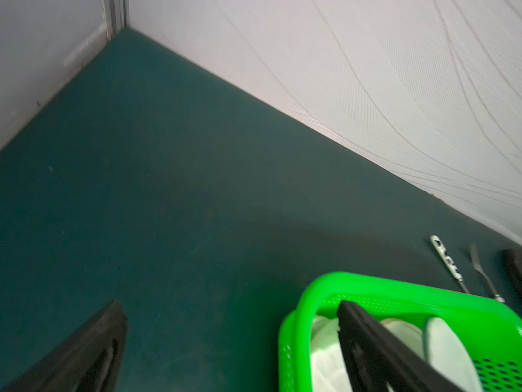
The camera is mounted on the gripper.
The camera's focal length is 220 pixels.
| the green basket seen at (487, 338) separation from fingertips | 0.44 metres |
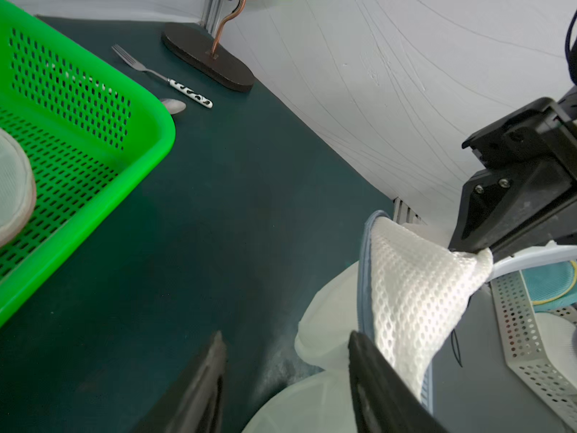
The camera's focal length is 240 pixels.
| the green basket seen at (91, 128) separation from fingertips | 0.35 metres |
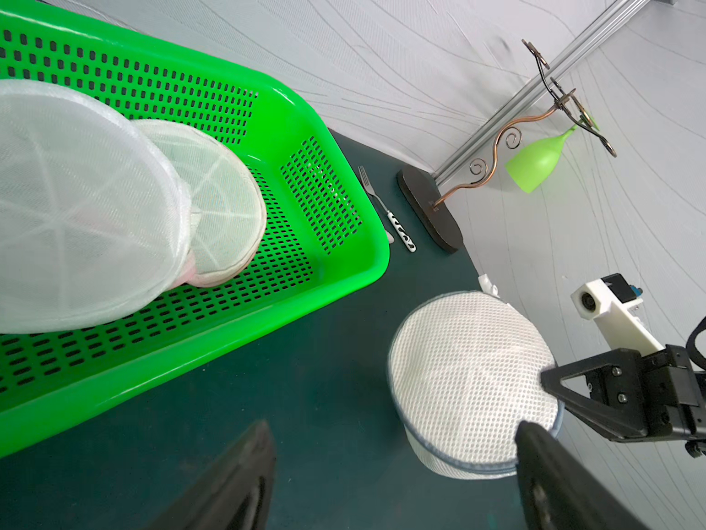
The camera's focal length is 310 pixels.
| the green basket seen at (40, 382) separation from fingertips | 0.25 metres |
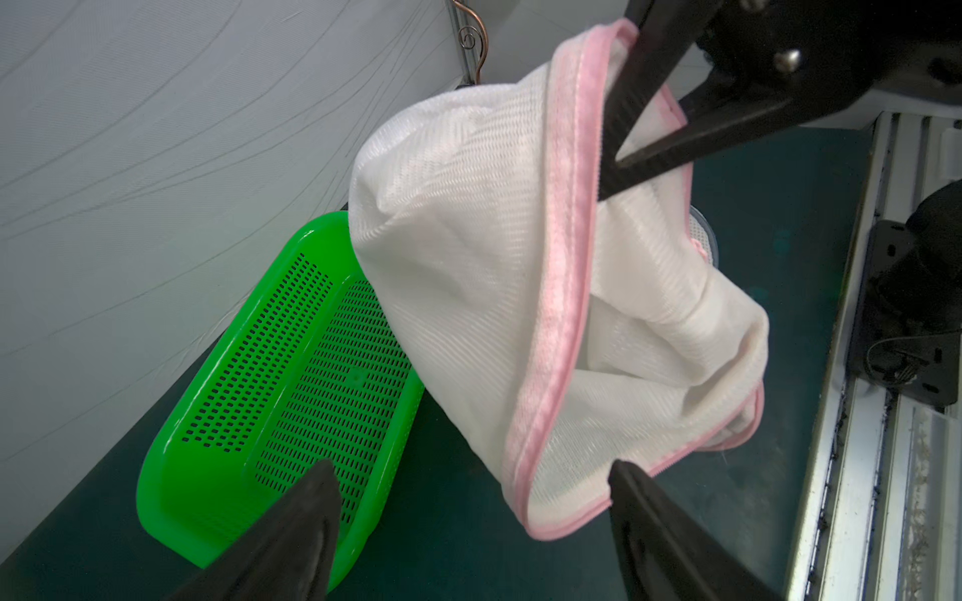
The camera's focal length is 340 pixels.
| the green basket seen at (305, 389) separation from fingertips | 0.42 metres |
